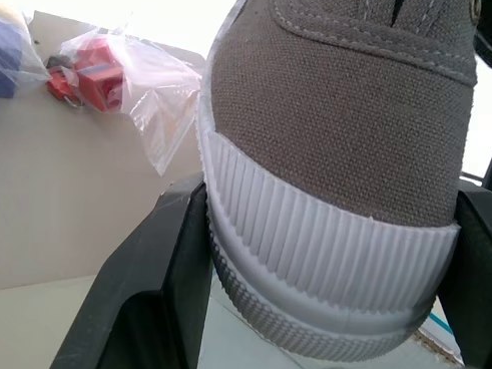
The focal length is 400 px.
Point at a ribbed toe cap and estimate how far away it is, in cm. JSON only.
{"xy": [325, 244], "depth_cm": 6.5}
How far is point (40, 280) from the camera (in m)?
0.24
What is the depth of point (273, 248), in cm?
6.8
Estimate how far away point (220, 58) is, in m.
0.08
